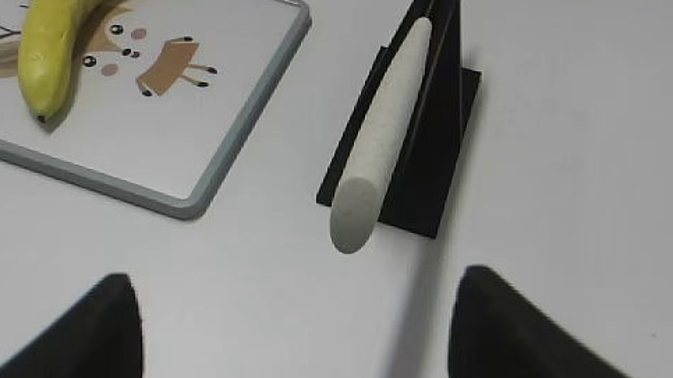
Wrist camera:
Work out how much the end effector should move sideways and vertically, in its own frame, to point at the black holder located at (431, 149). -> To line the gripper up with the black holder located at (431, 149) in its own frame, it should move 91 mm to the right and 93 mm down.
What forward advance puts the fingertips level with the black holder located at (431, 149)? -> Approx. 317 mm.
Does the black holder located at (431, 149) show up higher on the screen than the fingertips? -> Yes.
